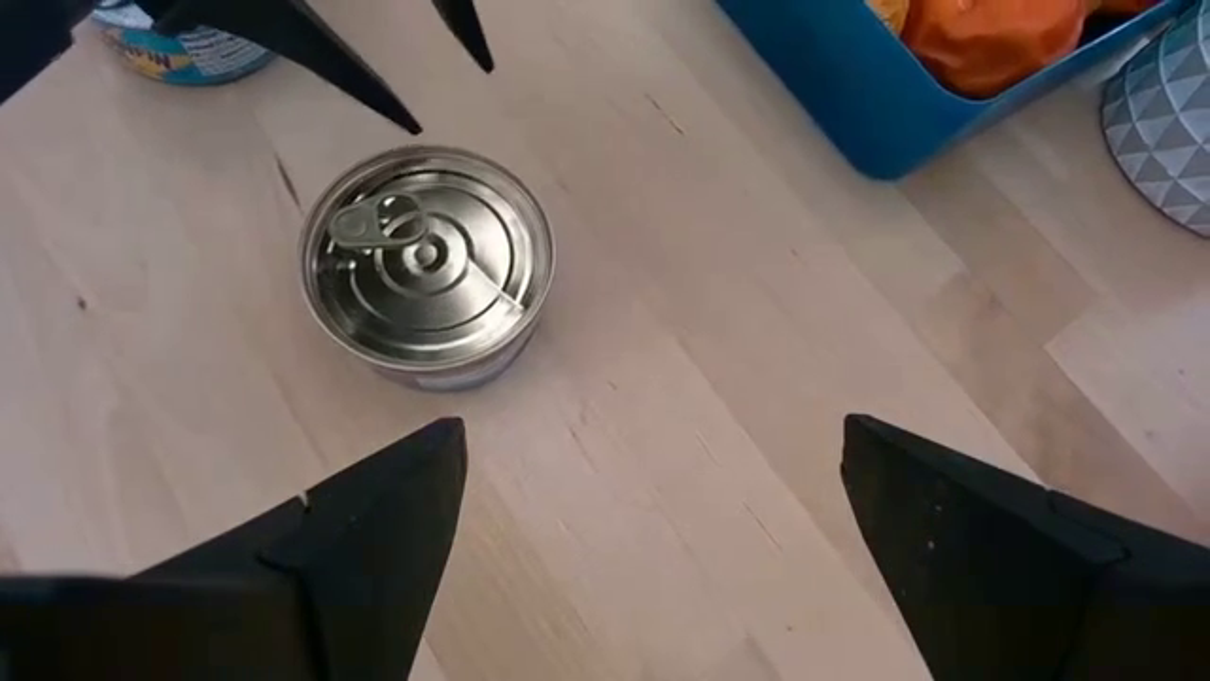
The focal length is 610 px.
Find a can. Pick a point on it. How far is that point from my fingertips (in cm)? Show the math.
Where the fingertips would meet: at (661, 444), depth ≈ 10.9 cm
Can: at (426, 252), depth ≈ 21.1 cm
Ahead = object depth − fingertip depth = 21.1 − 10.9 = 10.2 cm
Right of the fingertips ≈ -7.1 cm
Down from the fingertips ≈ -4.9 cm
Total distance = √(ahead² + right² + down²) = √(10.2² + (-7.1)² + (-4.9)²) = 13.4 cm
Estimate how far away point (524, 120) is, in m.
0.287
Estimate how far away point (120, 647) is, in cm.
3.9
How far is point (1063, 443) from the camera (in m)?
0.261
